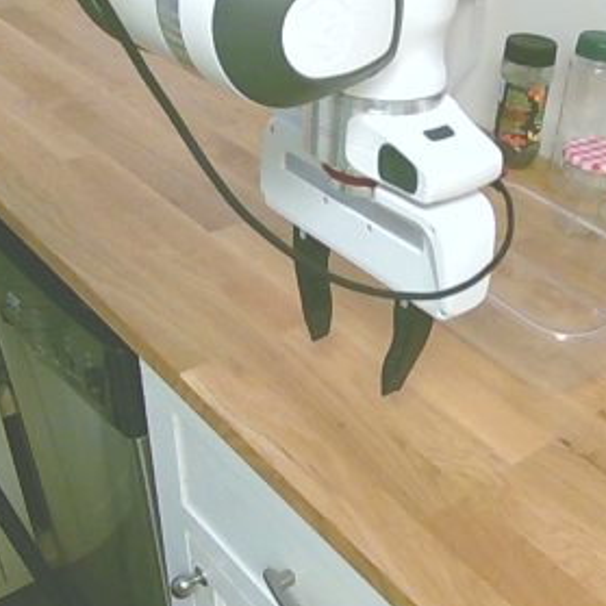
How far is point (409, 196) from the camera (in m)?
0.505
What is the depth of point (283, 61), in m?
0.404
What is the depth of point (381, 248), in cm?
55.4
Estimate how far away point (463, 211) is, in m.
0.507
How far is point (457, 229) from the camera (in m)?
0.503
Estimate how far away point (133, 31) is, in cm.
45.3
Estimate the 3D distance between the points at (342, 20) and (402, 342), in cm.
23.0
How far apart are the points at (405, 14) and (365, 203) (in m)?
0.137
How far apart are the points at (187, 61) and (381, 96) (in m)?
0.110
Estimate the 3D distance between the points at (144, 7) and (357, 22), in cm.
10.9
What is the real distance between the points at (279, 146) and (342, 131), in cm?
10.6
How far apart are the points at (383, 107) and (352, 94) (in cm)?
2.0
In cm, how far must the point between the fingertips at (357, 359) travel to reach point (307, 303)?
5.8
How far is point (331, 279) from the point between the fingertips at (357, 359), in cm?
6.4
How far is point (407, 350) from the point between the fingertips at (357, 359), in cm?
6.8
